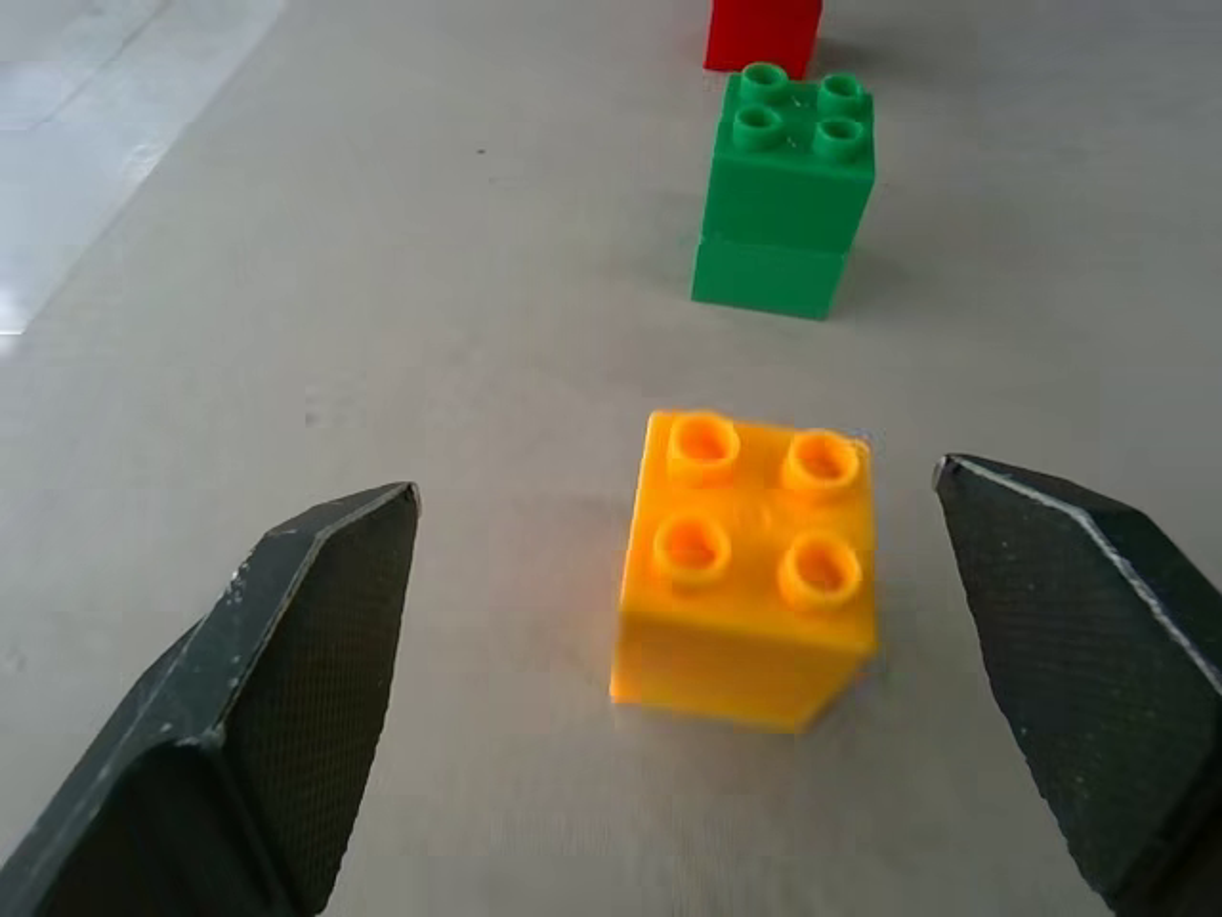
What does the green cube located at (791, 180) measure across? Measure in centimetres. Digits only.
3.1

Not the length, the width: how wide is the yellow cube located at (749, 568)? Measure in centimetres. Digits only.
3.2

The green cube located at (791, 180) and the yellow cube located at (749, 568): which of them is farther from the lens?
green cube

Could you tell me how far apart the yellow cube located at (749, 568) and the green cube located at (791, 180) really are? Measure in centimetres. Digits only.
8.7

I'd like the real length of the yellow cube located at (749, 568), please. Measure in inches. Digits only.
1.8

